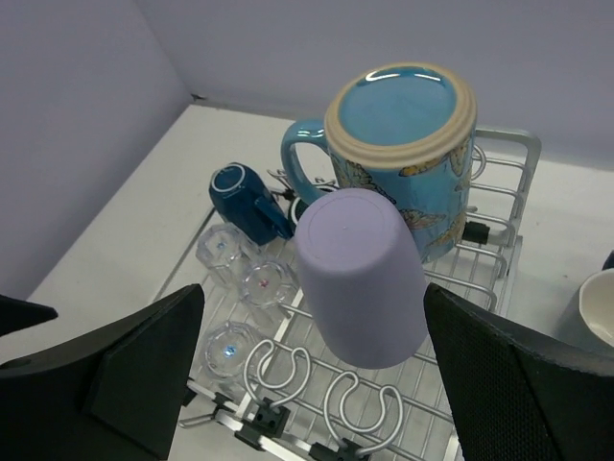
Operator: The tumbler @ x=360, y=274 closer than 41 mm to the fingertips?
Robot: Yep
